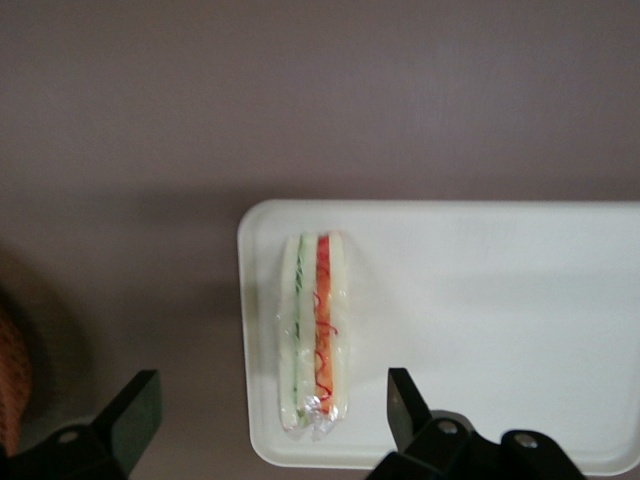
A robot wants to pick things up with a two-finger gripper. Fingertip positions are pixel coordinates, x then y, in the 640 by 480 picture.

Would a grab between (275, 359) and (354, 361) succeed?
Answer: Yes

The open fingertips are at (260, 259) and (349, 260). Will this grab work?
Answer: No

